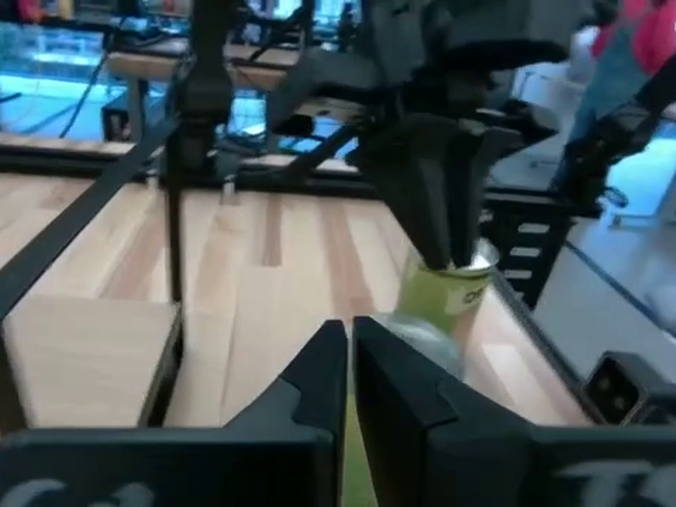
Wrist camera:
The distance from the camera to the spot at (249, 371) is 13.6 inches.
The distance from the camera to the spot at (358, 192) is 27.8 inches.
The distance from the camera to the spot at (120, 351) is 11.1 inches.
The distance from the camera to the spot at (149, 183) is 25.1 inches.
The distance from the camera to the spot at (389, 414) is 3.0 inches.
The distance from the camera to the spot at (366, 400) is 3.5 inches.
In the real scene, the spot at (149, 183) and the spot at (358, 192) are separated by 12.1 inches, point to point.
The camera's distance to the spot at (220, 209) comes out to 23.8 inches.
